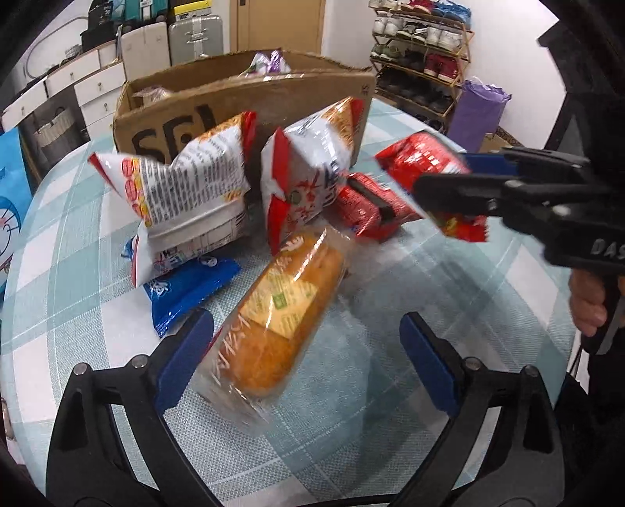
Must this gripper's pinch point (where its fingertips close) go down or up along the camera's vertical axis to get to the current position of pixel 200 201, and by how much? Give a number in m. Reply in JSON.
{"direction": "up", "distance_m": 0.057}

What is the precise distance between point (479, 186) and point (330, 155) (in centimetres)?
8.4

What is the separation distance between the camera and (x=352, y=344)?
0.140 metres

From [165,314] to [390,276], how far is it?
0.161 m

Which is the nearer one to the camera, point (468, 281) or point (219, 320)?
point (219, 320)

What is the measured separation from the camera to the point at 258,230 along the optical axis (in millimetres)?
192

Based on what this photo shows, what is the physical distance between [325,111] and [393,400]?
0.624 feet

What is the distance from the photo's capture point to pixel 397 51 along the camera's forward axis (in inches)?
52.62

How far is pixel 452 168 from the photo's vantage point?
11.1cm

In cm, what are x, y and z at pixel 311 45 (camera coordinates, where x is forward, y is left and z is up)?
(227.5, -7.9, 253.6)

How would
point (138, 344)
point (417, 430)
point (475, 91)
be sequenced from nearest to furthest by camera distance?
point (417, 430), point (138, 344), point (475, 91)

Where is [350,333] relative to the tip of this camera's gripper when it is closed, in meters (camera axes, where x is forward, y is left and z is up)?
(0.014, -0.029, -0.021)

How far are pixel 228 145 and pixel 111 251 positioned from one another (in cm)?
16.0

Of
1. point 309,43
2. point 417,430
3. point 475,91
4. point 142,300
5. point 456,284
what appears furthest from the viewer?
point 309,43

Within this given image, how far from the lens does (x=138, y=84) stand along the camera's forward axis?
18.0cm

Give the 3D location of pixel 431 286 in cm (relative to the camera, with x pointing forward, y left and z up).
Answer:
(17.0, -9.9, -3.3)

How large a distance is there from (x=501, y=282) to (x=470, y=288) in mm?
49

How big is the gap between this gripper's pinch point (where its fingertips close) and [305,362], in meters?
0.036

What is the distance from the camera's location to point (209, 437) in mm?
97

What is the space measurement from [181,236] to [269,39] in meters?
2.978

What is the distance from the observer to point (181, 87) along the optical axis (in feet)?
0.714

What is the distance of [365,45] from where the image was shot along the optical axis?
186.7cm

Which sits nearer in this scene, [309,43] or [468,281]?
[468,281]

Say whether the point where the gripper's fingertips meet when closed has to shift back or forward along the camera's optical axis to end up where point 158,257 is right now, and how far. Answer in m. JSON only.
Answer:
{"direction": "back", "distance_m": 0.020}

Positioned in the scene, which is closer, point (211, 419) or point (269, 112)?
point (211, 419)

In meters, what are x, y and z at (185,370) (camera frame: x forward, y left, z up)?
(0.075, 0.046, -0.048)

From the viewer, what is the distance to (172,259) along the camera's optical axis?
0.117m
